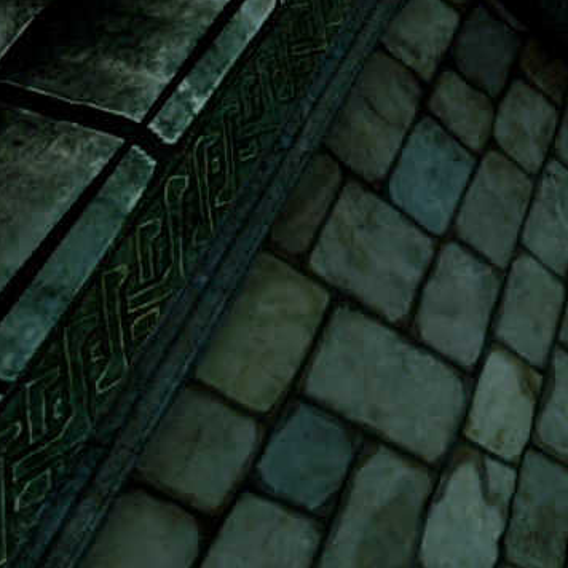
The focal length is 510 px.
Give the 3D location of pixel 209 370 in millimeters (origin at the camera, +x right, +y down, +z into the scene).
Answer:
(-201, 240, 1538)

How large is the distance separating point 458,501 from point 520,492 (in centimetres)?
30

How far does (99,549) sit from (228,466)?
352mm

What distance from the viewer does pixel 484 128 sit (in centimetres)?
201

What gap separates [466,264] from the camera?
6.27ft

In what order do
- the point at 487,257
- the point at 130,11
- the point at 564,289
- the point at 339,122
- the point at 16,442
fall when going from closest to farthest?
1. the point at 16,442
2. the point at 130,11
3. the point at 339,122
4. the point at 487,257
5. the point at 564,289

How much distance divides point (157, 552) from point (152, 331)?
597 mm

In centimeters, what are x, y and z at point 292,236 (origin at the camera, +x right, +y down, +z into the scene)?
(4, -16, 166)

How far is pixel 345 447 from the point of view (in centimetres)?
165

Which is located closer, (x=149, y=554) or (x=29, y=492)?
(x=29, y=492)

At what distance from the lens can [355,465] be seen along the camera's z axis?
5.46 feet

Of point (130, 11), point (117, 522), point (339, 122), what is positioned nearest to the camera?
point (117, 522)

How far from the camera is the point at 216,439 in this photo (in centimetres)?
152

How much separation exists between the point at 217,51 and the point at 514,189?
136cm

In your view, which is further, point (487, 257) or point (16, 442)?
point (487, 257)

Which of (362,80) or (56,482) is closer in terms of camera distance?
(56,482)

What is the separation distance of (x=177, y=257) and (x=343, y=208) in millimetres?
660

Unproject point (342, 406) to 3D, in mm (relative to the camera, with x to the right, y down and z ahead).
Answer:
(197, 383, 1670)

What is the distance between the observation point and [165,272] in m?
1.32

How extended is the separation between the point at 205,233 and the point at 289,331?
45 centimetres

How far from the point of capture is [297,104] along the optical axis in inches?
59.5

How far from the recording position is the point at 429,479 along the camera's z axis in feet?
5.75

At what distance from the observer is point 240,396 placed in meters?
1.56
